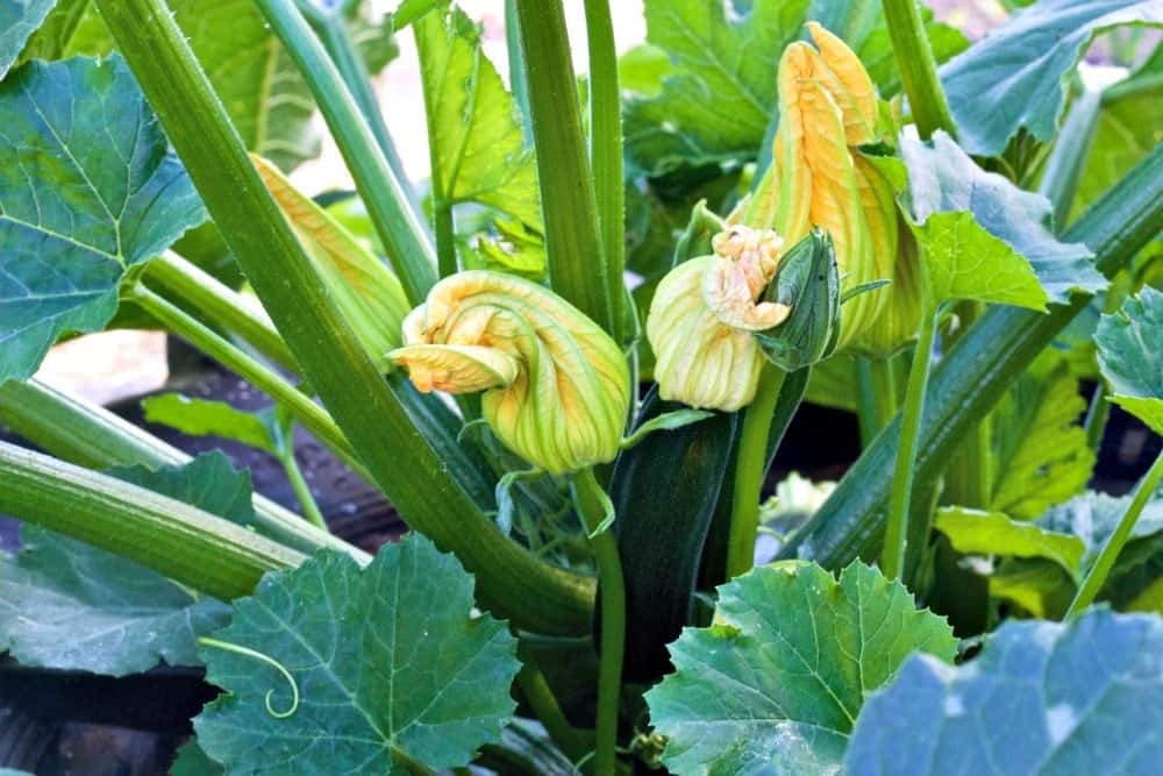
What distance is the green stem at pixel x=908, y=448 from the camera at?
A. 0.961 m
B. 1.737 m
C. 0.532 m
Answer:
A
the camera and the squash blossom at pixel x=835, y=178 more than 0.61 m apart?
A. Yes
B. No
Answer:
A
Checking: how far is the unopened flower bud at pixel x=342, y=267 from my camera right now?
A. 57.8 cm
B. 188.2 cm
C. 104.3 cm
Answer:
C
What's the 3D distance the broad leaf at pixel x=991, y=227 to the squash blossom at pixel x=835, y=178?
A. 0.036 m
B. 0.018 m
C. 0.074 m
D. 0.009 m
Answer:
C
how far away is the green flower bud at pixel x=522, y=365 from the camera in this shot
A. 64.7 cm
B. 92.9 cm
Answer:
B
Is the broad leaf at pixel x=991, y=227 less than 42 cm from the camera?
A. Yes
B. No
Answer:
B
